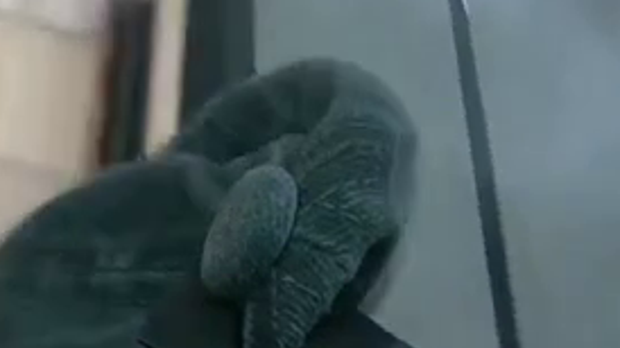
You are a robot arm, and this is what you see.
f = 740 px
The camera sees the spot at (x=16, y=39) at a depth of 384 mm.
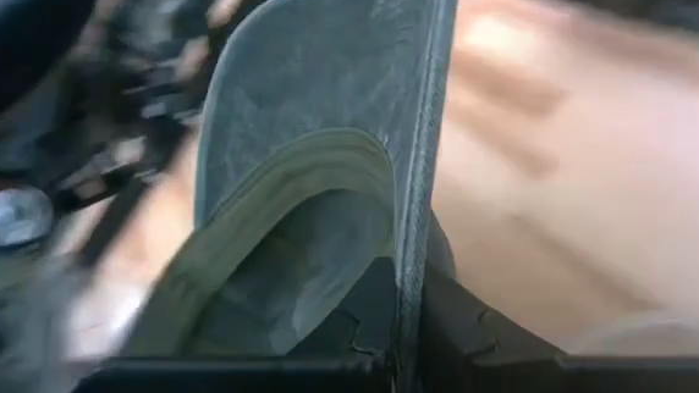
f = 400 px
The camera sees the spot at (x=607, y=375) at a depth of 34 mm.
